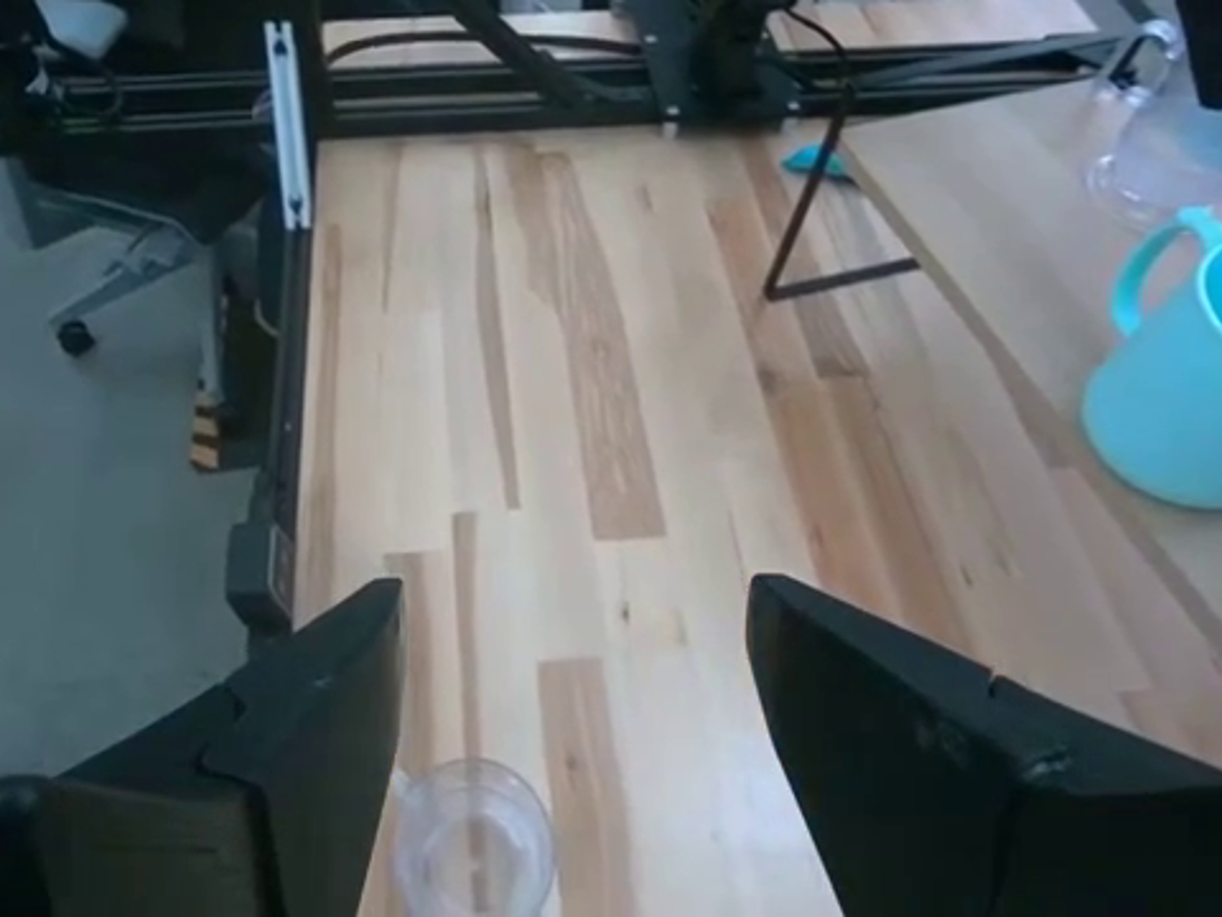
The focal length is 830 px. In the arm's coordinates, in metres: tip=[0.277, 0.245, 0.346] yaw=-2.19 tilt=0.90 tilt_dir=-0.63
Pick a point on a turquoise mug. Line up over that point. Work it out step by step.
Turquoise mug: at (1200, 385)
Spot straight below the gripper: (512, 862)
Offset right in the image ≈ 0.262 m
Offset up in the image ≈ 0.147 m
Image right, in the arm's axes = (cos(yaw), sin(yaw)) = (cos(-2.19), sin(-2.19)) = (-0.580, -0.814)
Image up, in the arm's axes = (-sin(yaw), cos(yaw)) = (0.814, -0.580)
Move = offset right × image right + offset up × image up = 0.262 × (-0.580, -0.814) + 0.147 × (0.814, -0.580) = (-0.032, -0.299) m
Goal = tip + move = (0.277, 0.245) + (-0.032, -0.299) = (0.245, -0.054) m
Distance to move = √((-0.032)² + (-0.299)²) = 0.301 m
Lined up before the move (within 0.02 m)? 0.301 ≥ 0.02, so no
